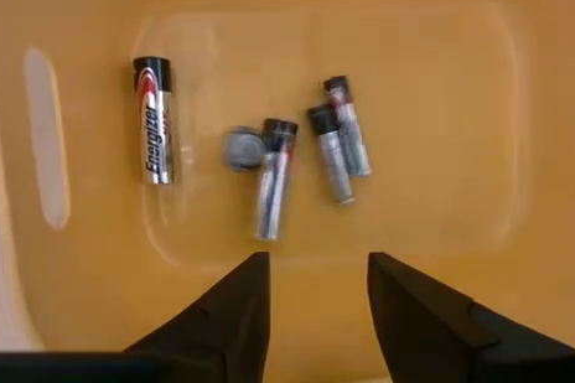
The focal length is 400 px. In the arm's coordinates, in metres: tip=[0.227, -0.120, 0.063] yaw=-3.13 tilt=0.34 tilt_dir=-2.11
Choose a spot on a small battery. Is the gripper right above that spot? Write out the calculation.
Small battery: at (322, 118)
Where the gripper would land: (279, 237)
Gap right in the image ≈ 0.019 m
Gap up in the image ≈ 0.052 m
Image right, in the arm's axes = (cos(yaw), sin(yaw)) = (cos(-3.13), sin(-3.13)) = (-1.000, -0.012)
Image up, in the arm's axes = (-sin(yaw), cos(yaw)) = (0.012, -1.000)
Move = gap right × image right + gap up × image up = 0.019 × (-1.000, -0.012) + 0.052 × (0.012, -1.000) = (-0.018, -0.052) m
Goal = tip + move = (0.227, -0.120) + (-0.018, -0.052) = (0.209, -0.172) m
Length of the move = √((-0.018)² + (-0.052)²) = 0.055 m
Lined up (within 0.02 m)? 0.055 ≥ 0.02, so no
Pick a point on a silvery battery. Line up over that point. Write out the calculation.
Silvery battery: at (336, 86)
Where the gripper would land: (279, 237)
Gap right in the image ≈ 0.025 m
Gap up in the image ≈ 0.066 m
Image right, in the arm's axes = (cos(yaw), sin(yaw)) = (cos(-3.13), sin(-3.13)) = (-1.000, -0.012)
Image up, in the arm's axes = (-sin(yaw), cos(yaw)) = (0.012, -1.000)
Move = gap right × image right + gap up × image up = 0.025 × (-1.000, -0.012) + 0.066 × (0.012, -1.000) = (-0.024, -0.066) m
Goal = tip + move = (0.227, -0.120) + (-0.024, -0.066) = (0.203, -0.186) m
Length of the move = √((-0.024)² + (-0.066)²) = 0.070 m
Lined up already (within 0.02 m)? 0.070 ≥ 0.02, so no
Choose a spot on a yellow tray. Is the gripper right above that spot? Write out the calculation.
Yellow tray: at (516, 197)
Where the gripper would land: (279, 237)
Gap right in the image ≈ 0.114 m
Gap up in the image ≈ 0.016 m
Image right, in the arm's axes = (cos(yaw), sin(yaw)) = (cos(-3.13), sin(-3.13)) = (-1.000, -0.012)
Image up, in the arm's axes = (-sin(yaw), cos(yaw)) = (0.012, -1.000)
Move = gap right × image right + gap up × image up = 0.114 × (-1.000, -0.012) + 0.016 × (0.012, -1.000) = (-0.114, -0.017) m
Goal = tip + move = (0.227, -0.120) + (-0.114, -0.017) = (0.113, -0.137) m
Length of the move = √((-0.114)² + (-0.017)²) = 0.115 m
Lined up (within 0.02 m)? 0.115 ≥ 0.02, so no
